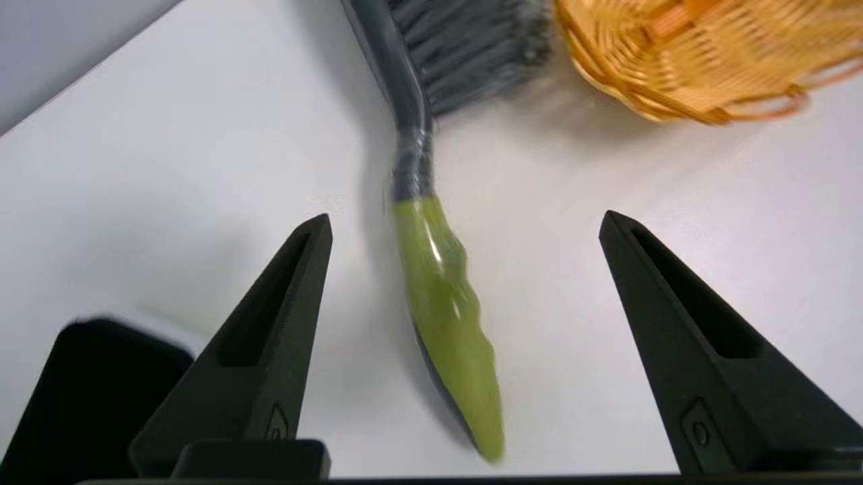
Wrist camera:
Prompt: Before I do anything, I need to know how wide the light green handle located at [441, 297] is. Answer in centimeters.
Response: That'd be about 2.5 centimeters.

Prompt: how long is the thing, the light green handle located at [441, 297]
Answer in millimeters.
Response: close to 117 millimeters

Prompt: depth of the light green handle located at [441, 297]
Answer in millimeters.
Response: It's 176 millimeters away.

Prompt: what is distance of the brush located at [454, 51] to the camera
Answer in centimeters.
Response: Roughly 18.1 centimeters.

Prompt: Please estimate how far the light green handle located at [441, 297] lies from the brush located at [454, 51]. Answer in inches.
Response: I'd say 4.0 inches.

